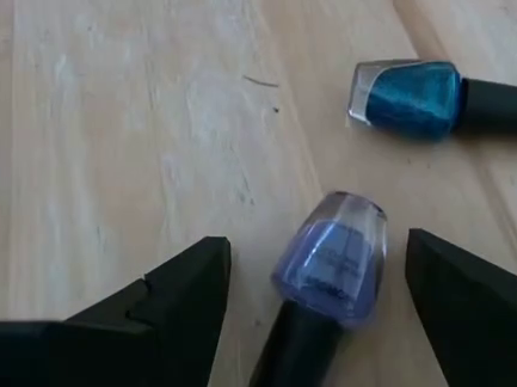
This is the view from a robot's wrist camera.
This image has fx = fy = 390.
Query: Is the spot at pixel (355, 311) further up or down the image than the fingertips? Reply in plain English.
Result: In the image, the spot at pixel (355, 311) appears further down.
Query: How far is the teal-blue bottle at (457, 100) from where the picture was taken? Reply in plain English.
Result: The camera sees the teal-blue bottle at (457, 100) at a depth of 108 mm.
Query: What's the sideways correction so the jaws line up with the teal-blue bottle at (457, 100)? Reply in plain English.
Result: The lateral offset of the teal-blue bottle at (457, 100) from the gripper fingertips is 39 mm right.
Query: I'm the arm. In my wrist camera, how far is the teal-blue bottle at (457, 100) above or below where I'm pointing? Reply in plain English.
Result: In the end effector frame, the vertical misalignment between the approach axis and the teal-blue bottle at (457, 100) is 38 mm up.
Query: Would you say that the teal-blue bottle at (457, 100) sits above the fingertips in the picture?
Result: Yes.
